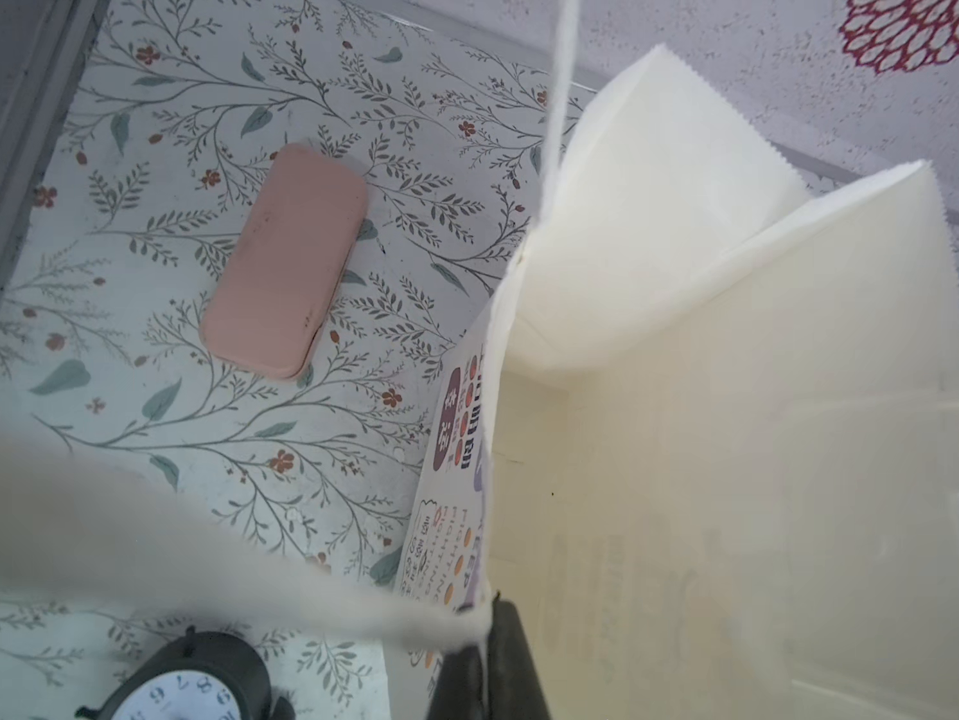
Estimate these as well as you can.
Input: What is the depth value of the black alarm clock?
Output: 26cm
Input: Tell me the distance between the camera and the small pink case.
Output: 30cm
